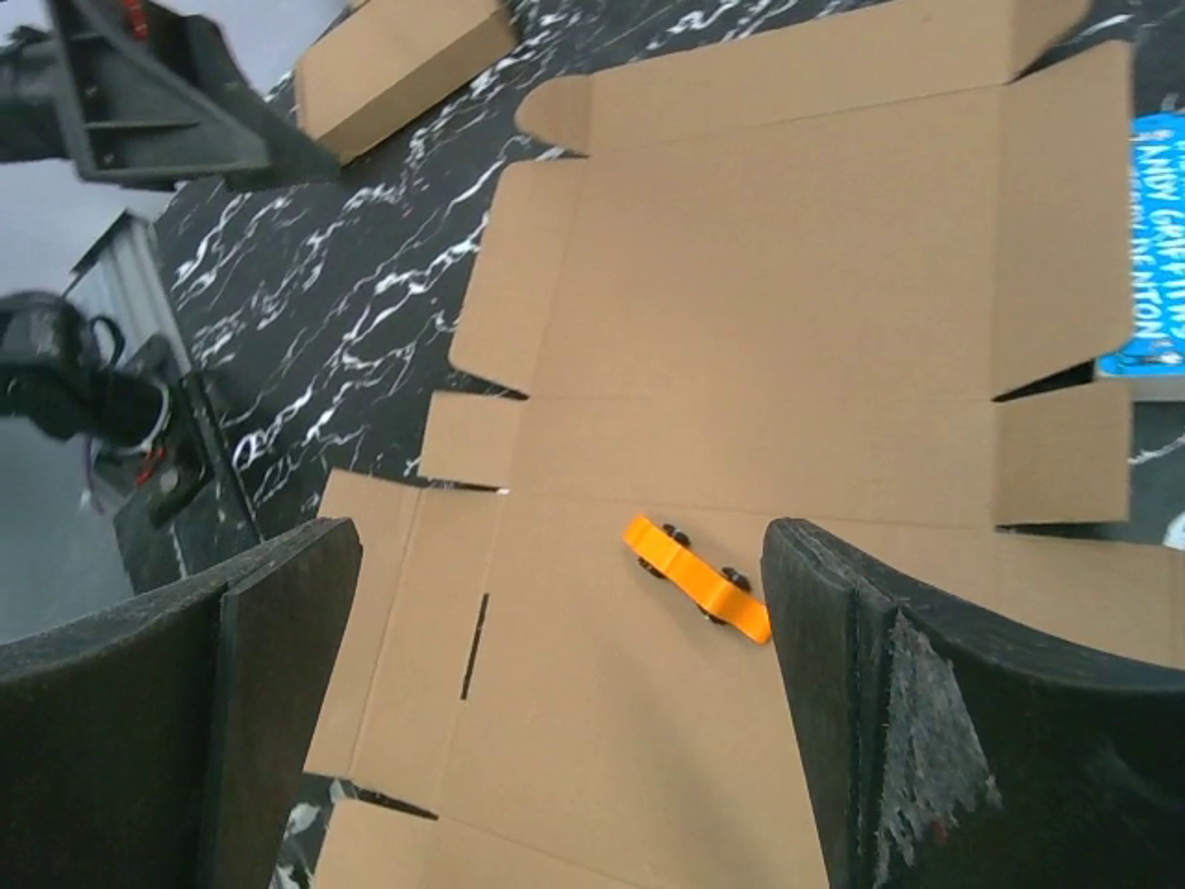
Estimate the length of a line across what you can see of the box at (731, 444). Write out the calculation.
True size: about 35.2 cm
Edges: (424, 444), (1128, 444)
Size in the image = 1128 - 424 = 704 px
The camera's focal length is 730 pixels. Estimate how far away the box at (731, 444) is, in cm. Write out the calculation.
Depth = focal length * true size / size in the image = 730 * 35.2 / 704 = 36.5 cm
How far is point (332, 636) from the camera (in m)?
0.14
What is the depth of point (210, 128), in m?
0.35
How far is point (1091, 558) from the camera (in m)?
0.29
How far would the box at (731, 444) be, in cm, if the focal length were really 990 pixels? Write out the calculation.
Depth = focal length * true size / size in the image = 990 * 35.2 / 704 = 49.5 cm
